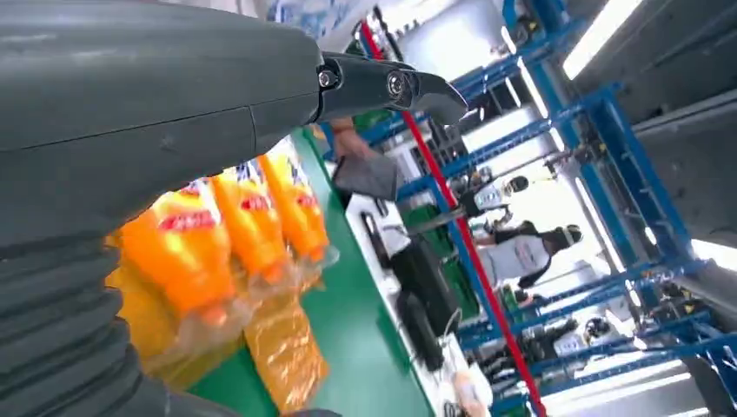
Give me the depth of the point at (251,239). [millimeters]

Around 373 millimeters.

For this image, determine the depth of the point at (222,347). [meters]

Around 0.360 meters.

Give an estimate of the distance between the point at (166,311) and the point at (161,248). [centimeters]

Around 6.2 centimeters.

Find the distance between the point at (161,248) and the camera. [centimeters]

Around 29.1 centimeters.

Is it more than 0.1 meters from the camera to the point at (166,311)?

Yes.

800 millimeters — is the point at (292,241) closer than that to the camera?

Yes.

